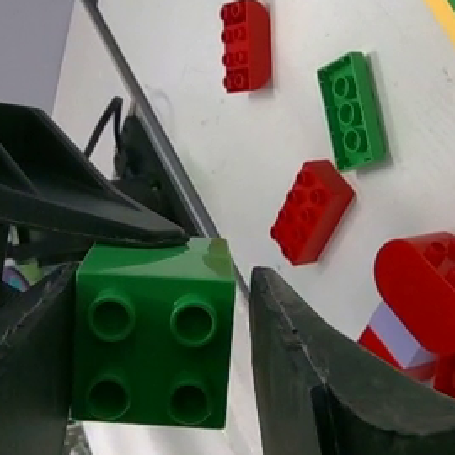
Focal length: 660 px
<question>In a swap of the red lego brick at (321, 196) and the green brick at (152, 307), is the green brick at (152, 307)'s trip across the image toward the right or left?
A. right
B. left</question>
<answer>A. right</answer>
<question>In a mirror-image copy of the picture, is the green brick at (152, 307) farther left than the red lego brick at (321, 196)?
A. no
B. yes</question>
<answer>A. no</answer>
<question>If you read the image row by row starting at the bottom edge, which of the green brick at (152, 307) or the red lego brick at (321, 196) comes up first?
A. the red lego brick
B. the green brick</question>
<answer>B. the green brick</answer>
